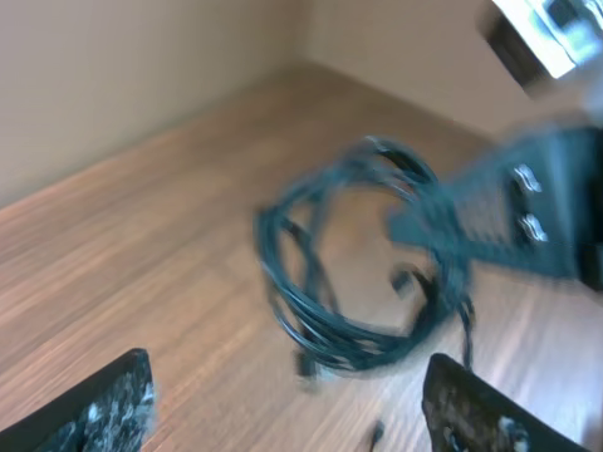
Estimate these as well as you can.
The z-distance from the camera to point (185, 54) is 68.9cm.
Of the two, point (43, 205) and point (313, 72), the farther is point (313, 72).
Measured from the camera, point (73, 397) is 6.7cm away.
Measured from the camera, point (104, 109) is 62.0cm away.
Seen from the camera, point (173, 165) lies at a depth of 65.3cm.
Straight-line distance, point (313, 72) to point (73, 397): 95.6cm.
